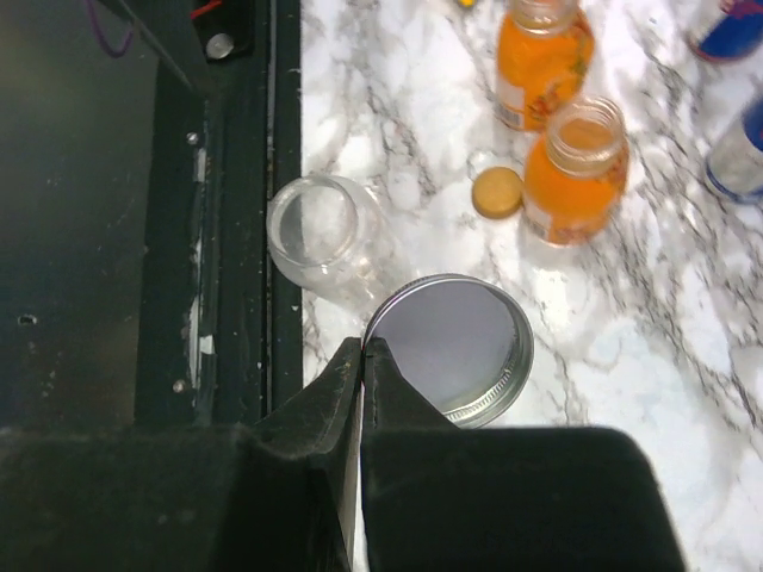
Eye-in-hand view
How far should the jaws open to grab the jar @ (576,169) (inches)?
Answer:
around 2.3 inches
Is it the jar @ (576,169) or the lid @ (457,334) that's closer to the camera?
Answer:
the lid
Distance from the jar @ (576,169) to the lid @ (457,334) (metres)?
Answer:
around 0.158 metres
